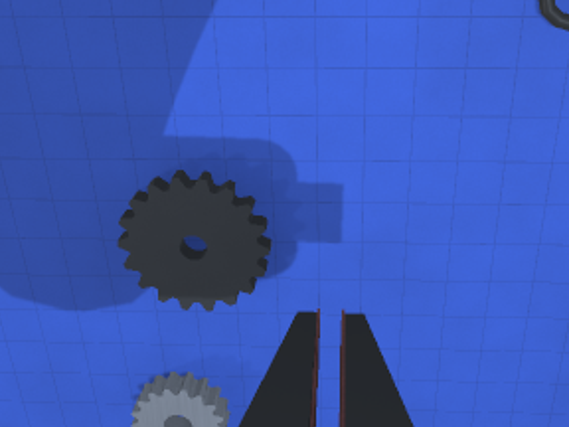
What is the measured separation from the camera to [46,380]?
0.890 feet

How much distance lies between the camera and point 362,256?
0.231 metres

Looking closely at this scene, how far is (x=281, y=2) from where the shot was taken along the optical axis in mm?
194

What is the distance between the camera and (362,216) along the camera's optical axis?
224 mm

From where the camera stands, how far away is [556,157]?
0.207m

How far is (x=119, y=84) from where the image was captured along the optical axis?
0.692ft

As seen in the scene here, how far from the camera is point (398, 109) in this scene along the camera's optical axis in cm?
20.5

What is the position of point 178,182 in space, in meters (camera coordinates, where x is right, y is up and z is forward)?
(-0.035, 0.010, 0.217)

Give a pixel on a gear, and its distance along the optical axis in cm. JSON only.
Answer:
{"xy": [204, 220], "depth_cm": 22.2}

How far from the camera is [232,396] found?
0.873 ft
